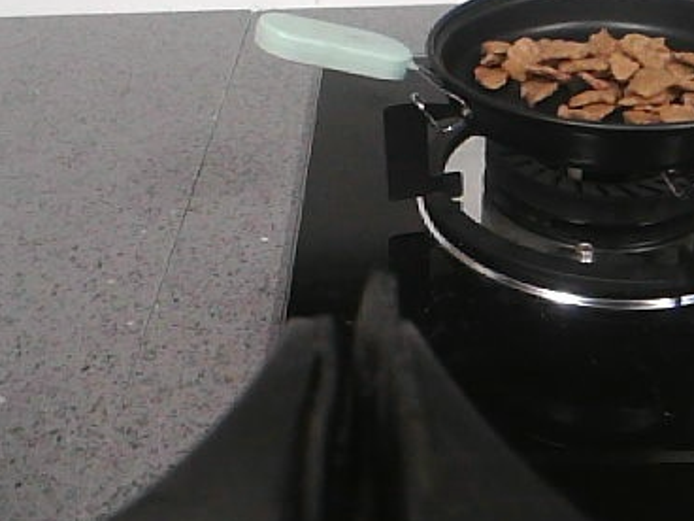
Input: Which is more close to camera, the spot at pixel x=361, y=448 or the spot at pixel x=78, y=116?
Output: the spot at pixel x=361, y=448
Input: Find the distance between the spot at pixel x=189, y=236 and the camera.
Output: 45.7 centimeters
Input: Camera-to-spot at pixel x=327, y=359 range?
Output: 10.7 centimeters
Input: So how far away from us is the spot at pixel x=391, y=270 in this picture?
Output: 42.2 centimeters
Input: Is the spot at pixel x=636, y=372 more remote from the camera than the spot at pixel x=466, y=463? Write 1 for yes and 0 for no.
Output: 1
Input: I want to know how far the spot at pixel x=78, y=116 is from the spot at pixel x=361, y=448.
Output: 50.2 centimeters
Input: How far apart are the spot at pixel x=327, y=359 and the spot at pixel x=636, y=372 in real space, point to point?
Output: 28.1 centimeters
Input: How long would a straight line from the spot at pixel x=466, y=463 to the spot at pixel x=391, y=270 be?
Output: 33.8 centimeters
